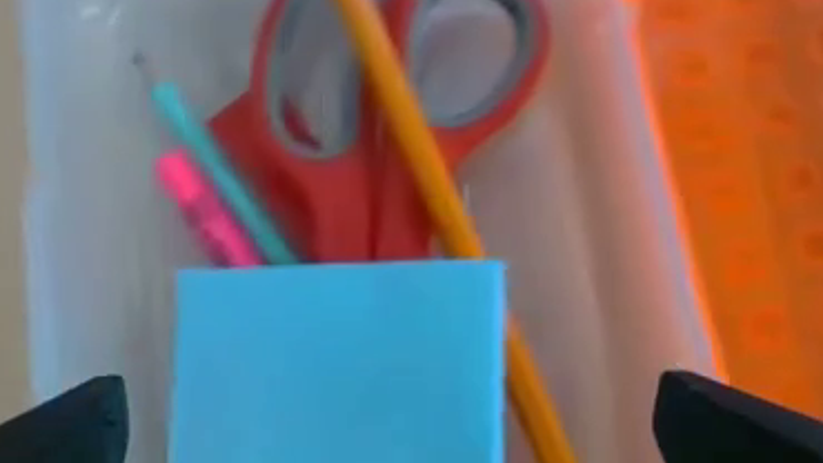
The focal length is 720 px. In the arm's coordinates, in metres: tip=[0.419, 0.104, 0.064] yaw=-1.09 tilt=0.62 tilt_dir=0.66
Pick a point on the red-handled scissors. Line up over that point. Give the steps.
Red-handled scissors: pixel (332, 185)
Going straight down, the gripper lands at: (408, 417)
Error right in the image ≈ -0.017 m
Error up in the image ≈ 0.055 m
Image right, in the arm's axes = (cos(yaw), sin(yaw)) = (cos(-1.09), sin(-1.09)) = (0.462, -0.887)
Image up, in the arm's axes = (-sin(yaw), cos(yaw)) = (0.887, 0.462)
Move = error right × image right + error up × image up = -0.017 × (0.462, -0.887) + 0.055 × (0.887, 0.462) = (0.041, 0.040) m
Goal = tip + move = (0.419, 0.104) + (0.041, 0.040) = (0.460, 0.144) m
Length of the move = √(0.041² + 0.040²) = 0.057 m
Already lined up (within 0.02 m)? 0.057 ≥ 0.02, so no
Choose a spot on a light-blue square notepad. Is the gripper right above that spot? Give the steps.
Light-blue square notepad: pixel (336, 390)
Going straight down, the gripper lands at: (408, 417)
Error right in the image ≈ -0.014 m
Error up in the image ≈ 0.005 m
Image right, in the arm's axes = (cos(yaw), sin(yaw)) = (cos(-1.09), sin(-1.09)) = (0.462, -0.887)
Image up, in the arm's axes = (-sin(yaw), cos(yaw)) = (0.887, 0.462)
Move = error right × image right + error up × image up = -0.014 × (0.462, -0.887) + 0.005 × (0.887, 0.462) = (-0.002, 0.015) m
Goal = tip + move = (0.419, 0.104) + (-0.002, 0.015) = (0.417, 0.119) m
Length of the move = √((-0.002)² + 0.015²) = 0.015 m
Lined up (within 0.02 m)? 0.015 < 0.02, so yes
